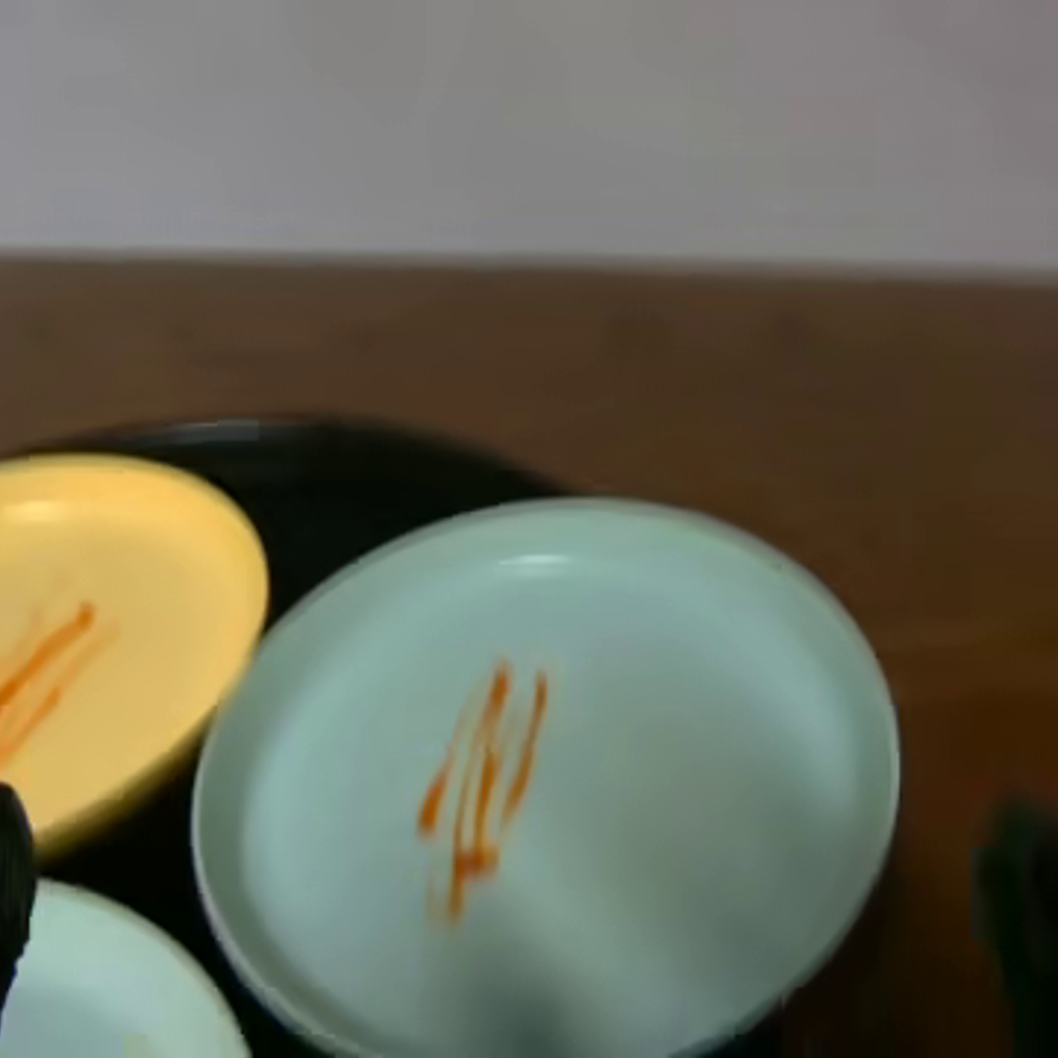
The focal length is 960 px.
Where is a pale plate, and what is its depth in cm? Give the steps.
Pixel: (665, 900)
Edges: (198, 774), (898, 781)
Size in the image = √((898 - 198)² + (781 - 774)²) = 700 px
Real size ≈ 18.3 cm
Distance = focal length × real size / size in the image = 960 × 18.3 / 700 = 25.1 cm
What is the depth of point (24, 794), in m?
0.28
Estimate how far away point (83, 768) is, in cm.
28.3
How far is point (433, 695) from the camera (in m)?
0.30
